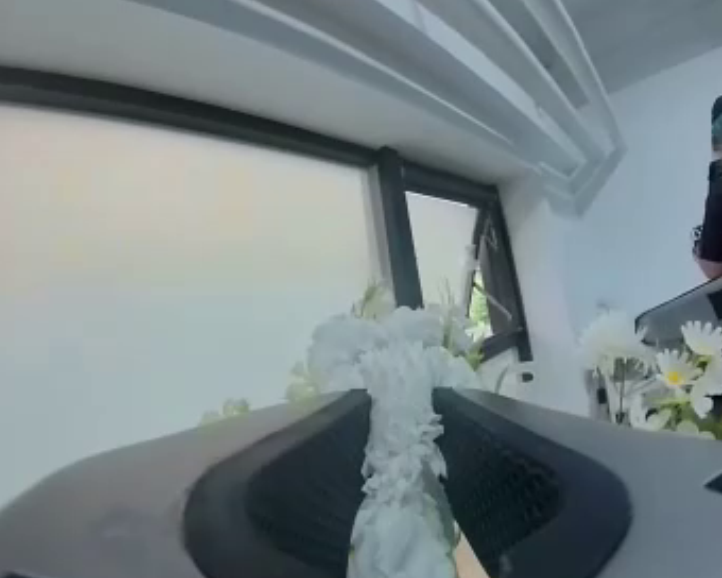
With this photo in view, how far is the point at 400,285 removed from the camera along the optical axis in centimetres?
111.9

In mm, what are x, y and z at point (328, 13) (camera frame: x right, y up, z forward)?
(-107, 745, 686)

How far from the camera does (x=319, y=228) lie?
3.338ft

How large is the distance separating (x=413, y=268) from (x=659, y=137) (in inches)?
77.92

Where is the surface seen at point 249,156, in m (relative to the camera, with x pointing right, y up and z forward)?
(-0.340, 0.387, 0.884)

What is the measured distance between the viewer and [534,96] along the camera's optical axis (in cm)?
111.3

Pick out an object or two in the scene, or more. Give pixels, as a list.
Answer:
- white stalk (393, 489)

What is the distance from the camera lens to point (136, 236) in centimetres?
67.8

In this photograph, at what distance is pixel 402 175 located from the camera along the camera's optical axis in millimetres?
1186

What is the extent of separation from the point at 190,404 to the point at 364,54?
1049 mm

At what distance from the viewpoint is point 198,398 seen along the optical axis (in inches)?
28.77

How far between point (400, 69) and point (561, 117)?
100.6cm

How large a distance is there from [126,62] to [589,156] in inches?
98.84

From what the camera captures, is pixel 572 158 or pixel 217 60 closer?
pixel 217 60

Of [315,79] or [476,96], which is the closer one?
[315,79]

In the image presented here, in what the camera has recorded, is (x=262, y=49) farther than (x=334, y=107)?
No

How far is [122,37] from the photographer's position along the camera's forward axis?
0.452m

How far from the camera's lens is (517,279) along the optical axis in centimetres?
162.2
